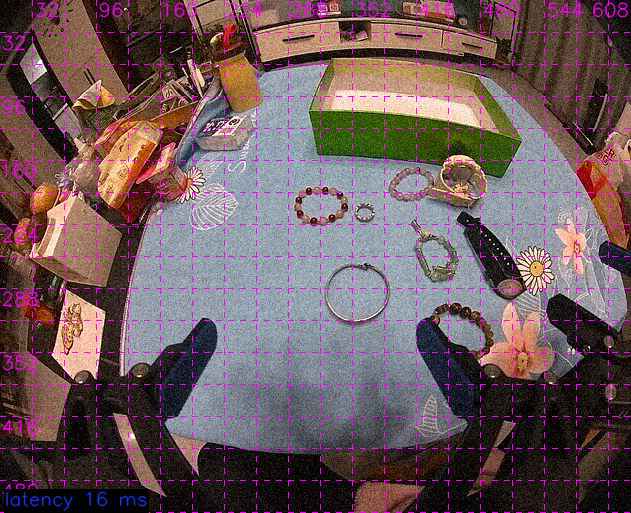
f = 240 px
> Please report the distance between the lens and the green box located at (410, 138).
About 25 centimetres.
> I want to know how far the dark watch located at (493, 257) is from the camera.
About 19 centimetres.
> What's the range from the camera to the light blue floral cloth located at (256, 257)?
About 26 centimetres.
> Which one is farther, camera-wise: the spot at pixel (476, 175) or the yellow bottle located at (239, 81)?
The yellow bottle located at (239, 81).
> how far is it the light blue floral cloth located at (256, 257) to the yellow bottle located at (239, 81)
About 34 centimetres.
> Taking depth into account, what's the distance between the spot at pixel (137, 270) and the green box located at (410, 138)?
About 40 centimetres.
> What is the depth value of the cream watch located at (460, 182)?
About 25 centimetres.
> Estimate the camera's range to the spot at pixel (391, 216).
About 26 centimetres.
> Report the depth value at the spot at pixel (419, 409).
About 16 centimetres.
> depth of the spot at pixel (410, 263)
About 23 centimetres.
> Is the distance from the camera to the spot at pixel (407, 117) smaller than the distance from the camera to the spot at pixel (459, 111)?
Yes.
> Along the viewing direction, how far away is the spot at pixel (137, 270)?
About 27 centimetres.
